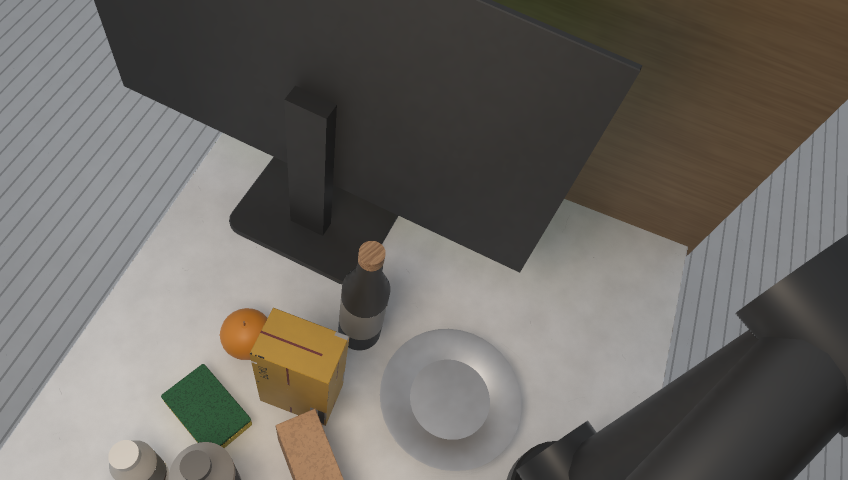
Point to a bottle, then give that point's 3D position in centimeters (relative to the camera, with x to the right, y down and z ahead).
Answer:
(136, 462), at (-30.3, 23.5, 70.5)

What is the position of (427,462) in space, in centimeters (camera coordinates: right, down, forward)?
(0.4, 28.4, 85.2)

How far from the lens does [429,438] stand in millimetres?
875

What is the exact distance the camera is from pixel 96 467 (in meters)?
0.807

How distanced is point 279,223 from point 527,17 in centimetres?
54.3

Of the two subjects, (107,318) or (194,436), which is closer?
(194,436)

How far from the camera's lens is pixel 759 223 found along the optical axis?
2.034 m

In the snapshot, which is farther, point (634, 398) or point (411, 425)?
point (634, 398)

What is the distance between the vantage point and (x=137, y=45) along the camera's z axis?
859mm

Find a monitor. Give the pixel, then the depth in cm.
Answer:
(380, 114), 76.1 cm

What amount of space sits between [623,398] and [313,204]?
0.518 metres

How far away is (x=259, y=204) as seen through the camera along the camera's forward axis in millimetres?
1008

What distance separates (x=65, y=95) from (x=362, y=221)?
1328 mm

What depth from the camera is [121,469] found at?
69.6 centimetres

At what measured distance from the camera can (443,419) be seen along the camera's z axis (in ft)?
2.931

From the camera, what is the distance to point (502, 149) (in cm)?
72.0

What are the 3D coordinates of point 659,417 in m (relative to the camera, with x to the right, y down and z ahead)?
(0.220, 0.166, 0.625)

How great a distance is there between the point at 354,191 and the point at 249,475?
388mm

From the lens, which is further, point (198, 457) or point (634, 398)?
point (634, 398)
